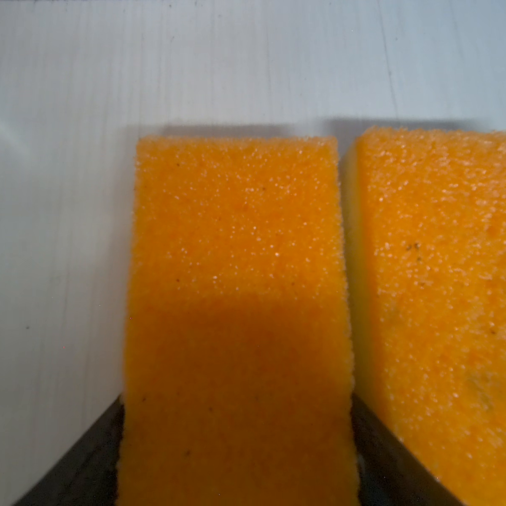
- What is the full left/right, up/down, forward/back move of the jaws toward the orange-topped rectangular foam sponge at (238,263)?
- right by 0.1 centimetres, up by 4.3 centimetres, forward by 1.8 centimetres
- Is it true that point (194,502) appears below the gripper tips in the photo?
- yes
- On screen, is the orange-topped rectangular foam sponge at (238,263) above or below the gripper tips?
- above
